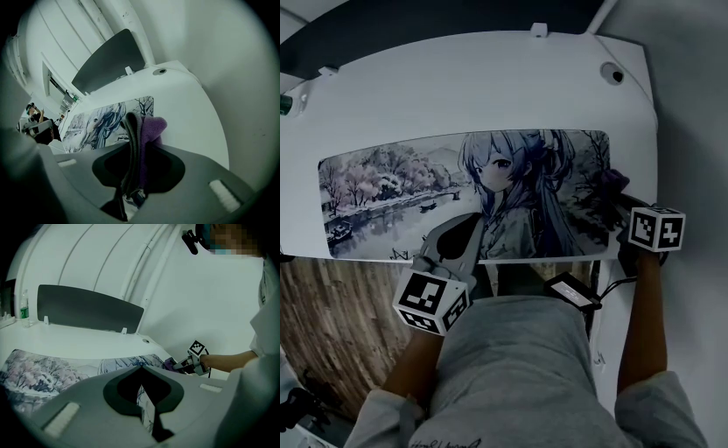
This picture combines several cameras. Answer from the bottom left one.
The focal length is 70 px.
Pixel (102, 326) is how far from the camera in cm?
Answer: Around 43.6 cm
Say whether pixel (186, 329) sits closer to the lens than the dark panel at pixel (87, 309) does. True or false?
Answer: False
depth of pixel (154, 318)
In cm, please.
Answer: Around 67.2 cm
